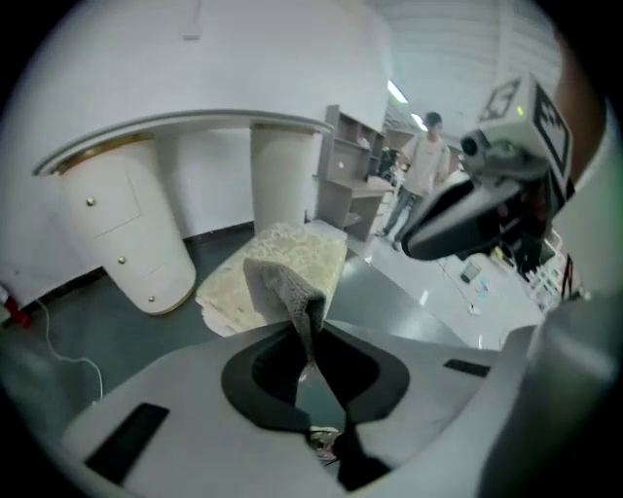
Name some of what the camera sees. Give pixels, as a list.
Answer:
- cloth (288, 280)

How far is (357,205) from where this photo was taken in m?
1.757

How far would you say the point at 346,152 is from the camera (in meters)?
1.332

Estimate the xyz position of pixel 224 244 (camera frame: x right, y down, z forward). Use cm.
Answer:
(-63.0, -3.6, 98.1)

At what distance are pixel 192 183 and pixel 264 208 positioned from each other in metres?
0.541

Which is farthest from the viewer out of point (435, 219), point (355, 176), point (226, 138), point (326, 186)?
point (355, 176)

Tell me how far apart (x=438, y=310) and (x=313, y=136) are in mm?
1745

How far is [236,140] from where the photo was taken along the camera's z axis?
72.9 centimetres

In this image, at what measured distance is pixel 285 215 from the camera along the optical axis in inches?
27.65

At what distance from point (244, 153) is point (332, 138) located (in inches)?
27.82

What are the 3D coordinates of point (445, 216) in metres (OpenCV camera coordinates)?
(0.096, -0.024, 0.082)

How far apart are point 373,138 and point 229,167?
148.1cm

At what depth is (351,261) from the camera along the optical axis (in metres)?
1.047

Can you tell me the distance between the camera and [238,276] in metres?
0.274

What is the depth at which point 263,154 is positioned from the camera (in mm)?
517

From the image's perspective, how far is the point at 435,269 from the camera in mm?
1629

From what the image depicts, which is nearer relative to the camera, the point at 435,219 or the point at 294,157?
the point at 435,219

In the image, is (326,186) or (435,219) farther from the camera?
(326,186)
